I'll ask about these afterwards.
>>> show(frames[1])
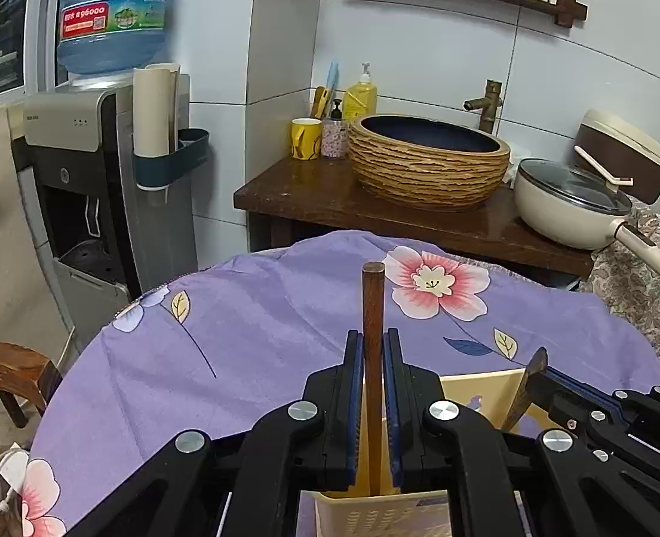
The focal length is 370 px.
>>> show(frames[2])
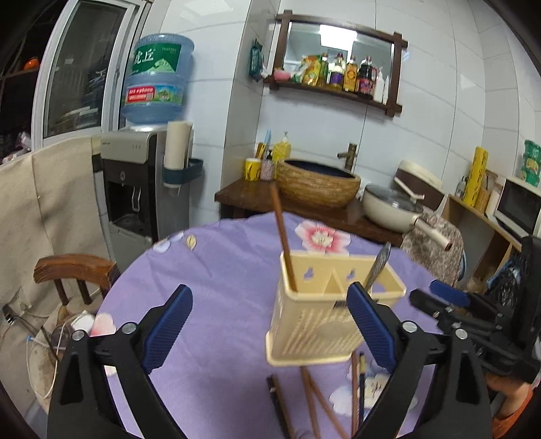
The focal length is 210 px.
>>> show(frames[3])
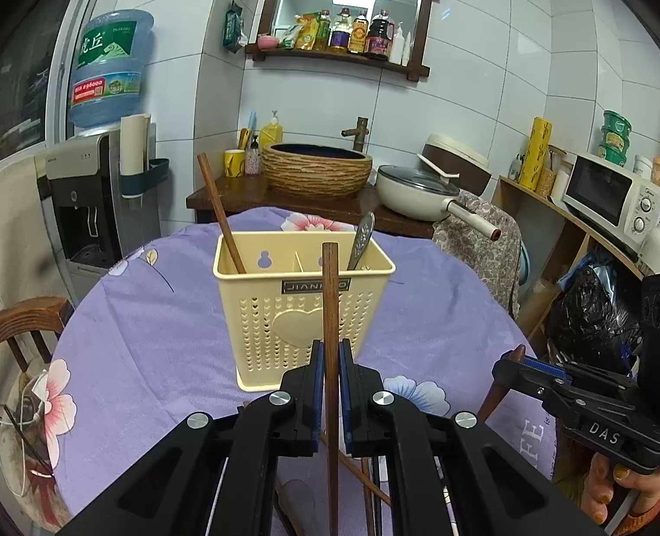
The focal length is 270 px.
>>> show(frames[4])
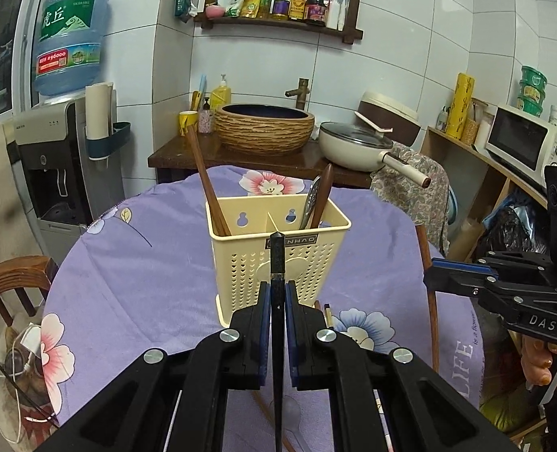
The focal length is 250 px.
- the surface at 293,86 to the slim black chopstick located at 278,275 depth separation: 919 mm
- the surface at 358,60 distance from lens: 957 mm
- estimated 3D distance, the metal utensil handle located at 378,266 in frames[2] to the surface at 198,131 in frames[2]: 853 mm
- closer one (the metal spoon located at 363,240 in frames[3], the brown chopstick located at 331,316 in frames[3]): the brown chopstick
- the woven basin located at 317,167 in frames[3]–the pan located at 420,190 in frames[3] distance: 303 mm
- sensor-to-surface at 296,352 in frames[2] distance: 234 mm
